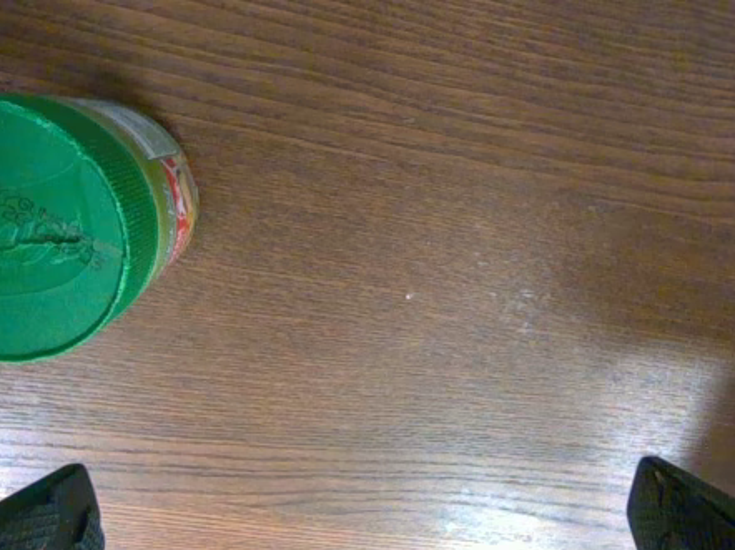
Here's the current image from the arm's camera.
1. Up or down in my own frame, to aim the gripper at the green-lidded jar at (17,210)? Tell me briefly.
The gripper should go up.
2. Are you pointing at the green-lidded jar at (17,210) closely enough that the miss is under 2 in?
no
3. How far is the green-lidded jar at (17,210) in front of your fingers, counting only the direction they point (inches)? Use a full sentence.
In the pointing direction, the distance still to close between the jaws and the green-lidded jar at (17,210) is 2.1 in.
